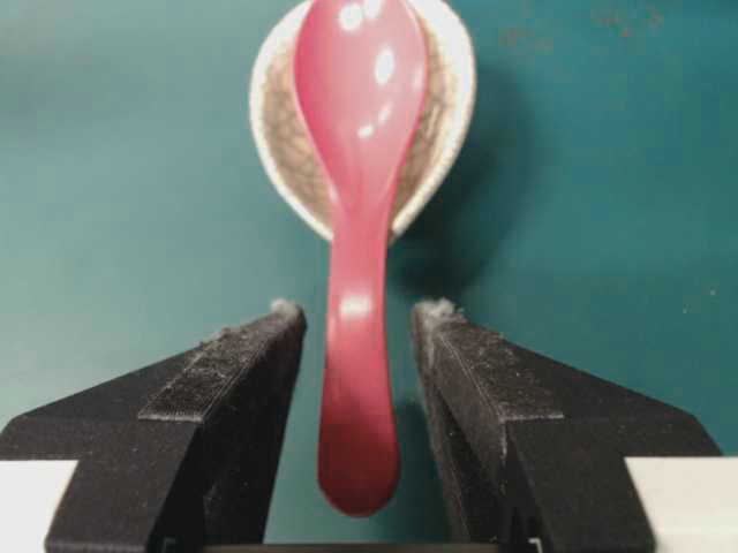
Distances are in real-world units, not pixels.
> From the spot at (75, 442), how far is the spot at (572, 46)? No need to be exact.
about 8 in
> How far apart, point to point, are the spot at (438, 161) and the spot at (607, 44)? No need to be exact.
about 3 in
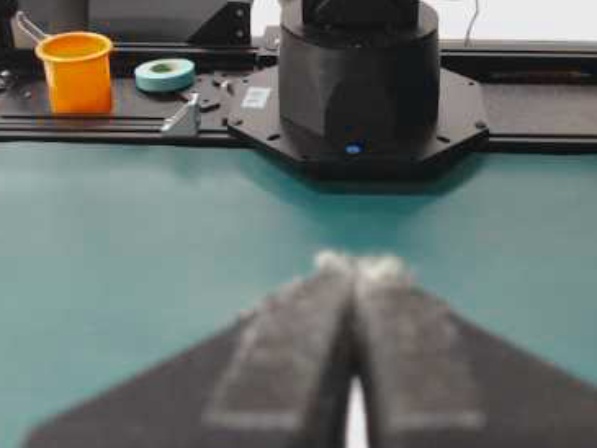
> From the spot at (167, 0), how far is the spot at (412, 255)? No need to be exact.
about 39 in
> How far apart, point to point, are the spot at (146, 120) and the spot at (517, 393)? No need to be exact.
about 30 in
